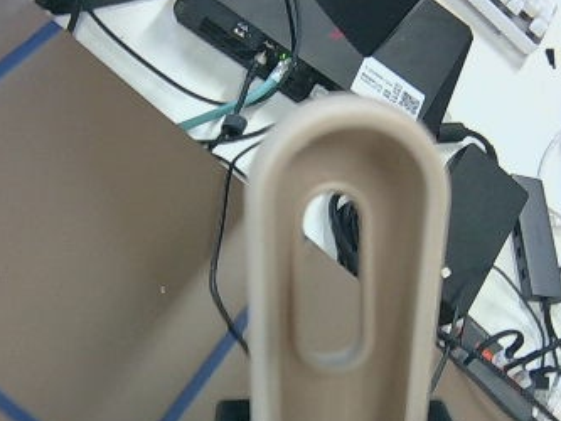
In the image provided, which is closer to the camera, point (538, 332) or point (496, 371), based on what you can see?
point (496, 371)

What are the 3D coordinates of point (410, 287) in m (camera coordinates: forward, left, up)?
(0.130, -0.022, -0.013)

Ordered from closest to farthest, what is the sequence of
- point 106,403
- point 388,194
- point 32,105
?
point 388,194 < point 106,403 < point 32,105

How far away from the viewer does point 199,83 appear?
67.8 cm

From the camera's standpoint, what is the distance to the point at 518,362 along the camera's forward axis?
2.202ft

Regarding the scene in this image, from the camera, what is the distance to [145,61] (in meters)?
0.658

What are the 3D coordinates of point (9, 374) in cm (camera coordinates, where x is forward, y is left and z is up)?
(46.7, 16.5, -10.0)

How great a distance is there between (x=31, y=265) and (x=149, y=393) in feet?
0.373

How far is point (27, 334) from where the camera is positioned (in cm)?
48.4

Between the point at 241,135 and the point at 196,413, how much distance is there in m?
0.253

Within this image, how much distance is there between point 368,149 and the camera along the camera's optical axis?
0.127 meters

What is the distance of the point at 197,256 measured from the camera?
569mm

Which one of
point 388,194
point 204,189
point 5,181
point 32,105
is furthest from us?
point 204,189

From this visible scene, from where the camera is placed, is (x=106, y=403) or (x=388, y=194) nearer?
(x=388, y=194)

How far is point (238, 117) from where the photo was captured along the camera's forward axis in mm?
665

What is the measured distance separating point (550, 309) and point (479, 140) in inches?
7.18

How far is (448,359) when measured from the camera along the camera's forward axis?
2.069ft

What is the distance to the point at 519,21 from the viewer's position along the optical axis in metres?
0.903

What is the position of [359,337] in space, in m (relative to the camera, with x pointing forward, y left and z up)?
(0.143, -0.015, -0.024)

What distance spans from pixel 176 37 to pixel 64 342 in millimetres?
310

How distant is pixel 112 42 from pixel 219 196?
164 mm

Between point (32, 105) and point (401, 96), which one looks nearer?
point (32, 105)
